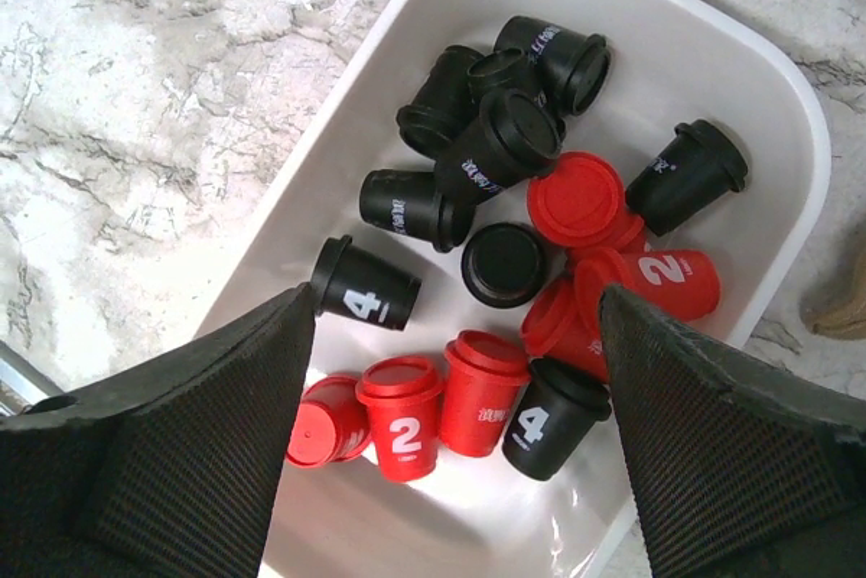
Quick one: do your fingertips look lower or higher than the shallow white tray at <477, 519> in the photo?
higher
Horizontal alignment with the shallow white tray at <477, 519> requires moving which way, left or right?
right
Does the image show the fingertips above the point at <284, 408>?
yes
